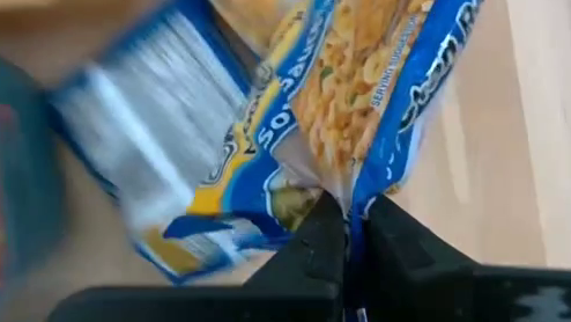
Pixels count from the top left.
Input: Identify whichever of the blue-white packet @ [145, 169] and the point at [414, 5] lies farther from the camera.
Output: The blue-white packet @ [145, 169] is deeper.
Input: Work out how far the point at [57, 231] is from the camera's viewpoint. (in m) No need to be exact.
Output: Roughly 0.22 meters.
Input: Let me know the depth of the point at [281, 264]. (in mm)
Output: It's about 65 millimeters away.
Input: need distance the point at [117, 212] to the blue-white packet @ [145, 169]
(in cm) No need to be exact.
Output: Somewhere around 5 centimeters.
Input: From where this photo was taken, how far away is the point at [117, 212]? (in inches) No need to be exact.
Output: I'd say 9 inches.
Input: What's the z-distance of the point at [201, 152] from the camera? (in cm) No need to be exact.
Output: 19 centimeters or so.
